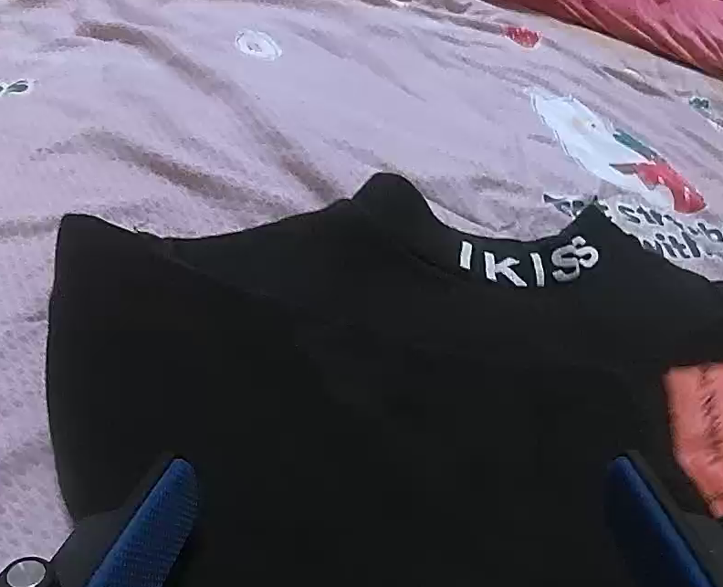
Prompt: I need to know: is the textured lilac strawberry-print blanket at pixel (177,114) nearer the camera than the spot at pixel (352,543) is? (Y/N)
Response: N

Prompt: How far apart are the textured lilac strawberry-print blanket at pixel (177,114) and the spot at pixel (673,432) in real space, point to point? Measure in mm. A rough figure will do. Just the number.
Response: 281

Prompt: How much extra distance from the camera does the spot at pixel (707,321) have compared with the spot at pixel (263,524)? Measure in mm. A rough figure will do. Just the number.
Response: 136

